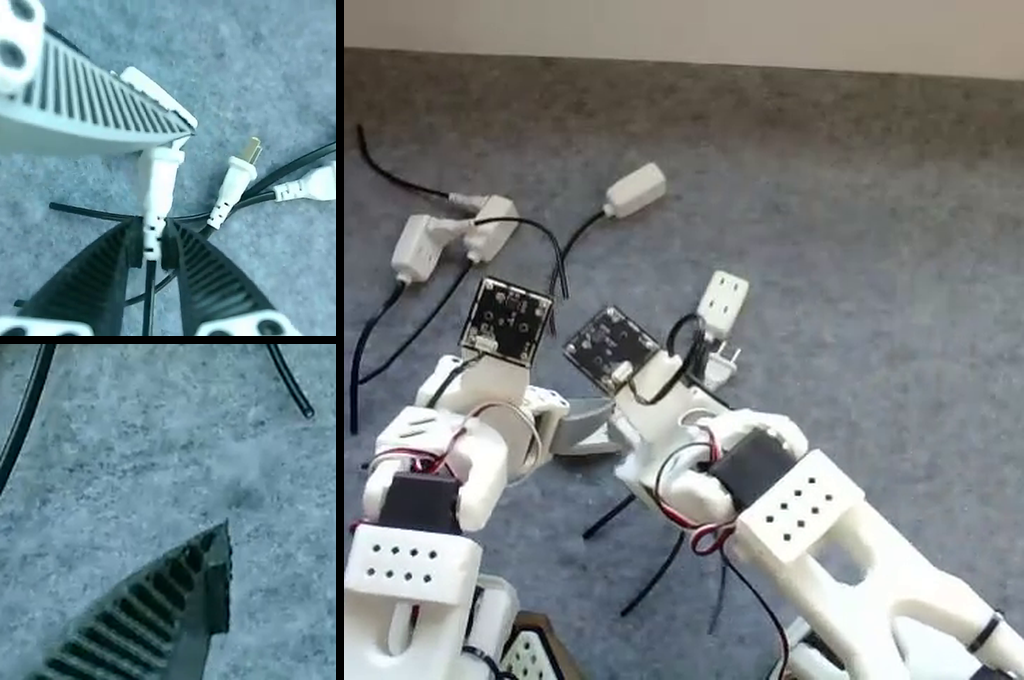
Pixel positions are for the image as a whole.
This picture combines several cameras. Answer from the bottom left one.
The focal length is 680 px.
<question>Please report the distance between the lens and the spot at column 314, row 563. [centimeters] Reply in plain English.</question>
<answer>Relative to the camera, the spot at column 314, row 563 sits at a depth of 18.8 cm.</answer>
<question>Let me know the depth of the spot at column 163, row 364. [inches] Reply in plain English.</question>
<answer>Looking through the camera, the spot at column 163, row 364 is about 8.5 in away.</answer>
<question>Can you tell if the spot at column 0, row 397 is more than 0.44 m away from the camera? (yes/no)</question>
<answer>No.</answer>
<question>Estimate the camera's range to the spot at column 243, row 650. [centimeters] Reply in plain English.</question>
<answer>In camera coordinates, the spot at column 243, row 650 has a depth of 18.7 cm.</answer>
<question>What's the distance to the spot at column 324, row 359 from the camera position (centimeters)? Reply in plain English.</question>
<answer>The spot at column 324, row 359 sits 19.9 cm from the camera.</answer>
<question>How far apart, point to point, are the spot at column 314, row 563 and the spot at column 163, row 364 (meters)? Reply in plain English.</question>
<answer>A straight line from the spot at column 314, row 563 to the spot at column 163, row 364 would be 0.080 m long.</answer>
